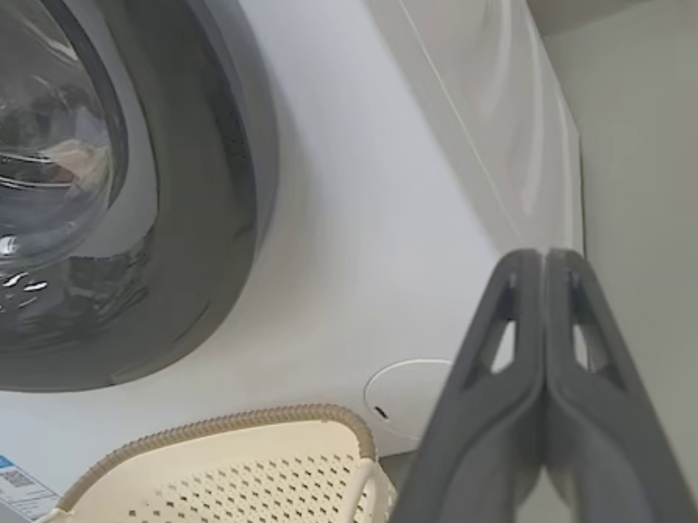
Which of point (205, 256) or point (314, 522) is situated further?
point (314, 522)

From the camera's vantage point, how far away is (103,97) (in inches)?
18.47

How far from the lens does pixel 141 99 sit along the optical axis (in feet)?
1.472

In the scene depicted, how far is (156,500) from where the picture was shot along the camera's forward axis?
0.718 meters

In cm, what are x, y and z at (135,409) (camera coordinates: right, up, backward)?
(-17.7, -12.4, -71.0)

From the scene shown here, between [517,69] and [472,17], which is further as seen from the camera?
[517,69]

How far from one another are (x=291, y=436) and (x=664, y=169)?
508mm

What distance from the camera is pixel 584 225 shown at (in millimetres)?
831

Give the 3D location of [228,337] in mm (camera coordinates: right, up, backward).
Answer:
(-89, -57, -624)

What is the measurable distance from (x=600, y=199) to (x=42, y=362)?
0.574 m

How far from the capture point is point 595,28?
46.24 inches

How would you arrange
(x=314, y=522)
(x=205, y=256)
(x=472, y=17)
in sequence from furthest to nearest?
(x=314, y=522) → (x=472, y=17) → (x=205, y=256)

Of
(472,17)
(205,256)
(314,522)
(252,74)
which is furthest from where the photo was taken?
(314,522)

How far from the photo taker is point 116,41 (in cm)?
42.6

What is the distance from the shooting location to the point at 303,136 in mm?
482

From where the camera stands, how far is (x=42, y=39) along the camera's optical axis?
55.1cm

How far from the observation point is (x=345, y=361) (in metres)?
0.618

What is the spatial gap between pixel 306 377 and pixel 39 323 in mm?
192

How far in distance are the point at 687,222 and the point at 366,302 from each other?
0.389 m

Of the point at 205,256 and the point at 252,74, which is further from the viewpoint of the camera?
the point at 205,256

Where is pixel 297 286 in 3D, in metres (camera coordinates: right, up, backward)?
(-0.036, -0.017, -0.571)

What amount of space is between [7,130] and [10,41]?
8.3 cm

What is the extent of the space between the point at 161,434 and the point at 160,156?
297 mm
